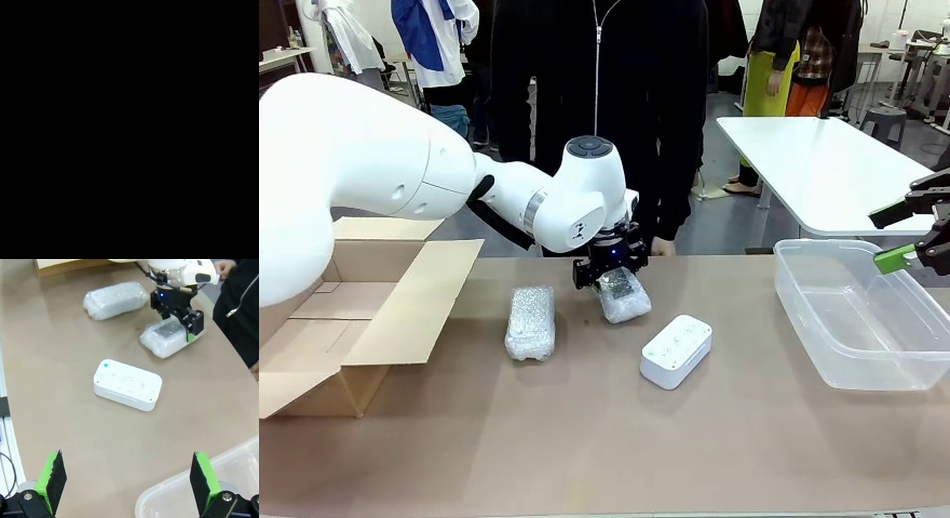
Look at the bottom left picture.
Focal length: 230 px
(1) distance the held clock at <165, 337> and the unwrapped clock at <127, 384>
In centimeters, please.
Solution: roughly 15.1 centimeters
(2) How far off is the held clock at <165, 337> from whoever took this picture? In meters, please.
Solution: Approximately 0.511 meters.
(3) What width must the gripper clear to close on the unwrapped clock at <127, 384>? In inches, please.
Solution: Probably around 3.1 inches.
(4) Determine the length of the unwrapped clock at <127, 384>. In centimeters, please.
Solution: I'd guess 13.3 centimeters.
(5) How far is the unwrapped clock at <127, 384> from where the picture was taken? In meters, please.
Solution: Estimated at 0.461 meters.
